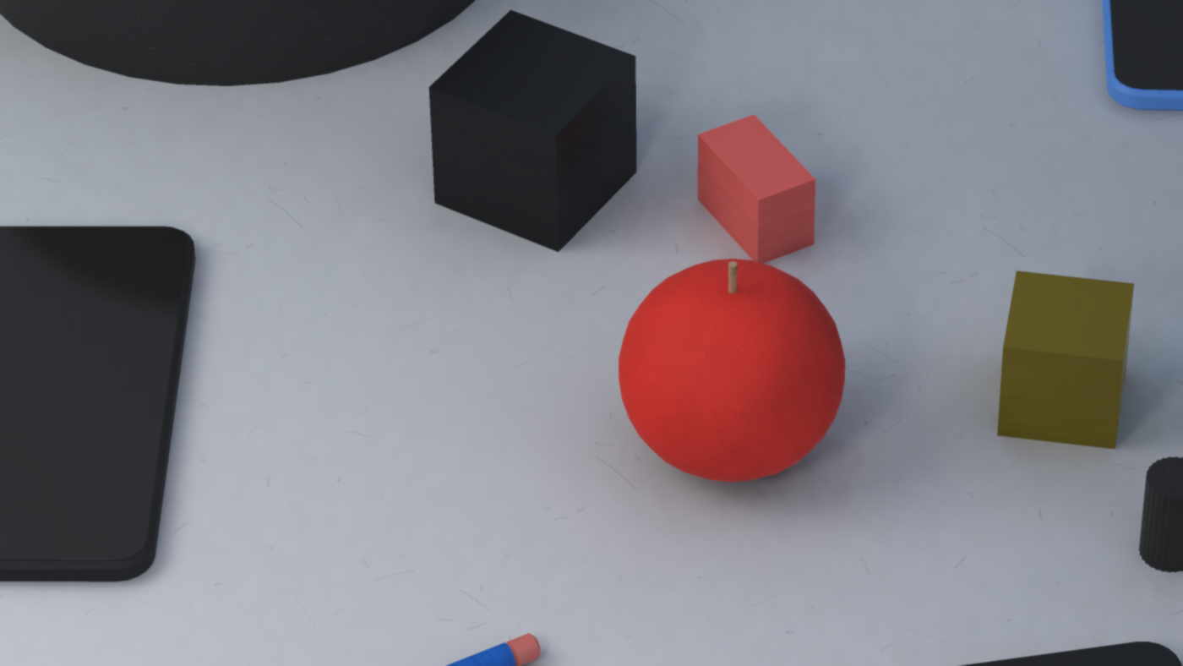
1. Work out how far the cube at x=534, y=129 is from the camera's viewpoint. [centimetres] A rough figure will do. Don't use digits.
One hundred thirty-one centimetres
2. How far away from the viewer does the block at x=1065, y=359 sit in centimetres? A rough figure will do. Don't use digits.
One hundred twenty-five centimetres
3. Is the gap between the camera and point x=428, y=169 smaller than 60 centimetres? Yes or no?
No
